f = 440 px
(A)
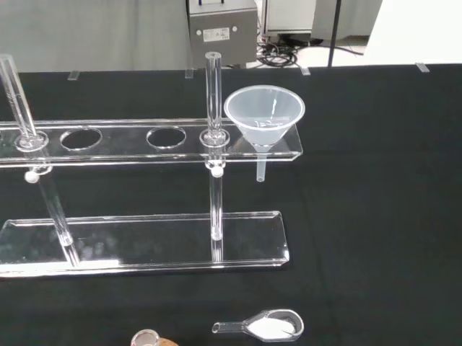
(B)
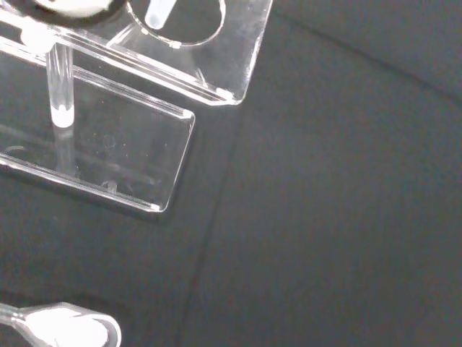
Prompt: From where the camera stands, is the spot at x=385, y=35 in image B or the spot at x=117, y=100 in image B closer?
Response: spot at x=117, y=100 in image B

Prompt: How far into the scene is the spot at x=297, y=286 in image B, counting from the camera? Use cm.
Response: 37.8

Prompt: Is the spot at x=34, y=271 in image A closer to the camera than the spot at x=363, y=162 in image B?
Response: No

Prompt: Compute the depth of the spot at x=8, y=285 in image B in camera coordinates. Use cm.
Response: 30.8

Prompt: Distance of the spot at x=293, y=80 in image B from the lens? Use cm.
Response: 44.2

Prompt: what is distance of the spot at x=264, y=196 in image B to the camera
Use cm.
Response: 39.3

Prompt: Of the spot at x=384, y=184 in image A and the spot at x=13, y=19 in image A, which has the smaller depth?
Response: spot at x=384, y=184 in image A

